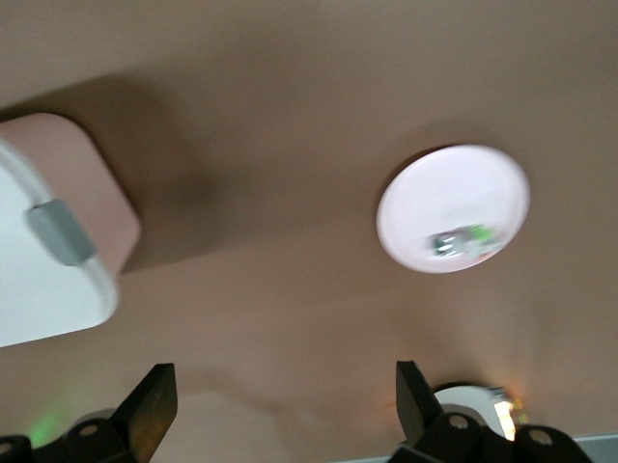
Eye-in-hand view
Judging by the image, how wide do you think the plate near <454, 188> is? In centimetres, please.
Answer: I'd say 19.5cm.
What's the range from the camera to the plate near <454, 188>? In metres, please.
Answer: The depth is 0.474m.
